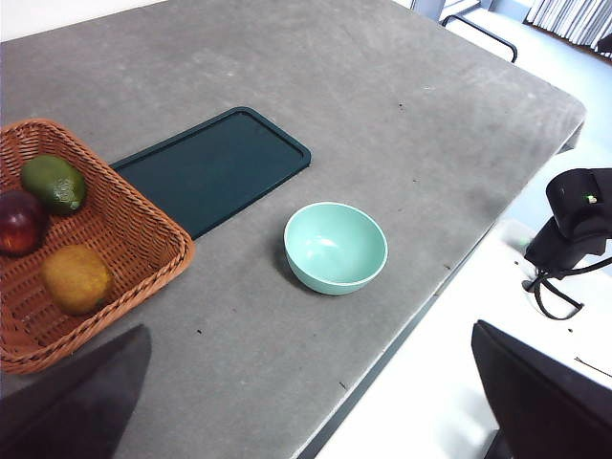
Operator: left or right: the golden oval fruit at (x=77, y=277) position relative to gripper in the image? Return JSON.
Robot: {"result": "left"}
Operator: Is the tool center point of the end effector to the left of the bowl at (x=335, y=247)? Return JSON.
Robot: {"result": true}
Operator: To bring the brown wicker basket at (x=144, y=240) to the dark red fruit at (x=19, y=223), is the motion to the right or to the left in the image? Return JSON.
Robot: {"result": "left"}
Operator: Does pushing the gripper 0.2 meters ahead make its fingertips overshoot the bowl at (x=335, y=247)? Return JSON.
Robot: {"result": false}
